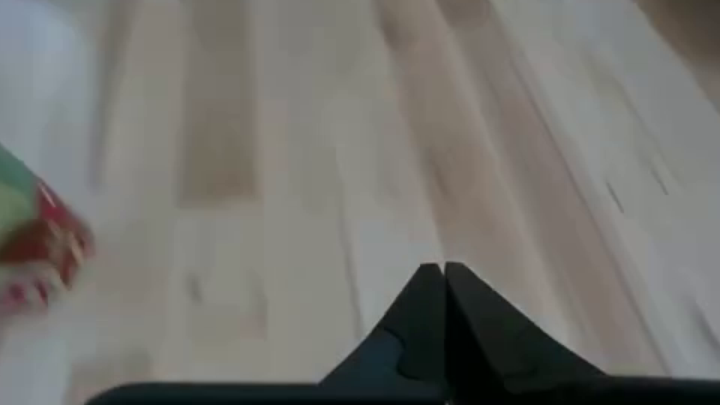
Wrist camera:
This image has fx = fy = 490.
Question: Which is farther from the spot the photo was taken from, the spot at pixel (x=657, y=231) or the spot at pixel (x=242, y=35)?
A: the spot at pixel (x=657, y=231)
B: the spot at pixel (x=242, y=35)
Answer: B: the spot at pixel (x=242, y=35)

Question: Which is farther from the spot the photo was taken from, the spot at pixel (x=191, y=288) or the spot at pixel (x=116, y=186)?
A: the spot at pixel (x=116, y=186)
B: the spot at pixel (x=191, y=288)
Answer: A: the spot at pixel (x=116, y=186)

Question: Which is farther from the spot the photo was taken from, the spot at pixel (x=468, y=174) or the spot at pixel (x=453, y=39)?
A: the spot at pixel (x=453, y=39)
B: the spot at pixel (x=468, y=174)
Answer: A: the spot at pixel (x=453, y=39)

Question: Report the depth value at the spot at pixel (x=428, y=194).
A: 10.1 inches
B: 47.5 inches
C: 21.9 inches
Answer: A: 10.1 inches

Question: Length of the straight line joining the spot at pixel (x=116, y=186) and the spot at pixel (x=428, y=194)?
A: 13.8 inches
B: 6.9 inches
Answer: B: 6.9 inches

